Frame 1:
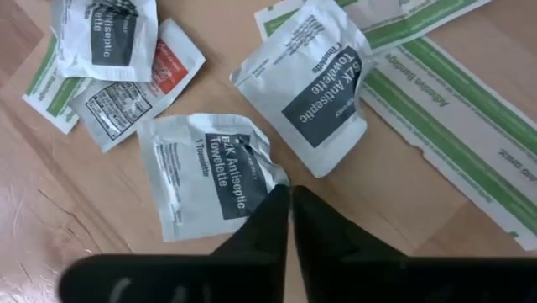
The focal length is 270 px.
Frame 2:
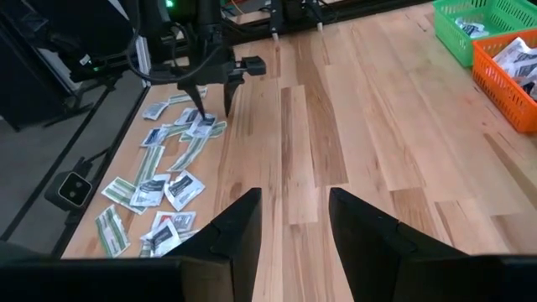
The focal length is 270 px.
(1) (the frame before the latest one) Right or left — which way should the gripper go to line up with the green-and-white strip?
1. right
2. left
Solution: 1
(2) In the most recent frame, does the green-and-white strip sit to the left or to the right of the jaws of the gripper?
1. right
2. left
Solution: 2
